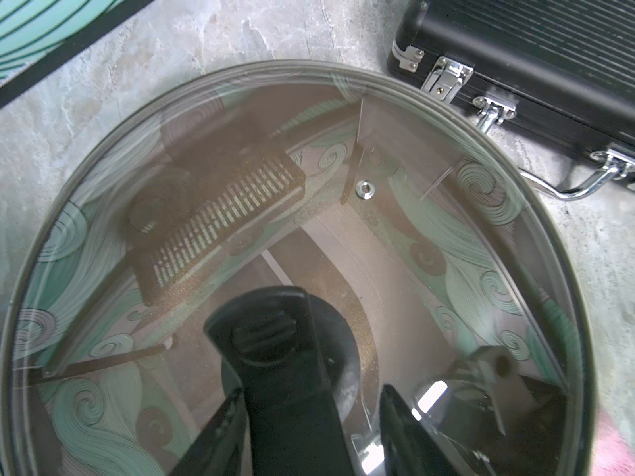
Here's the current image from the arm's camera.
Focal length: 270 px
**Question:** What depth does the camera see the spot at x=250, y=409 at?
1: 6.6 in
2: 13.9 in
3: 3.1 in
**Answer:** 3

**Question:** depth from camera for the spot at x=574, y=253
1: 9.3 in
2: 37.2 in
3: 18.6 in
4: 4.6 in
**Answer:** 1

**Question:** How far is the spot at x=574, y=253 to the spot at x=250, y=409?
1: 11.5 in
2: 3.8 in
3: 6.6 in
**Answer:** 1

